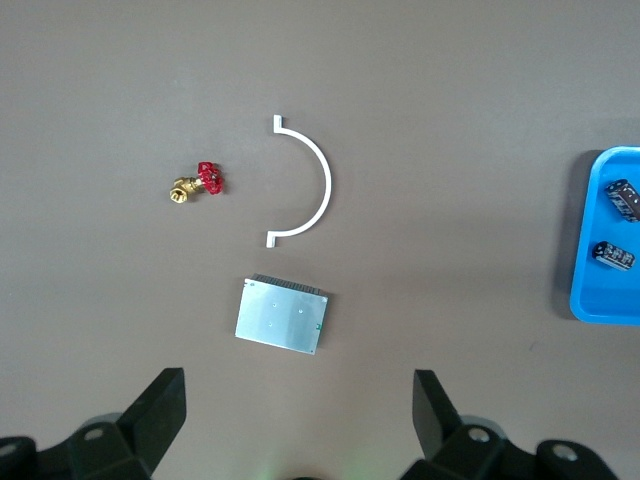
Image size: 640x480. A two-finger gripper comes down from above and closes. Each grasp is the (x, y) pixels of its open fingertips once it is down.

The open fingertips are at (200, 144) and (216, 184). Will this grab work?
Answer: No

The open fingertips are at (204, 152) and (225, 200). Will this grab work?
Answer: Yes

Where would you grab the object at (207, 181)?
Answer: [[198, 182], [228, 171]]

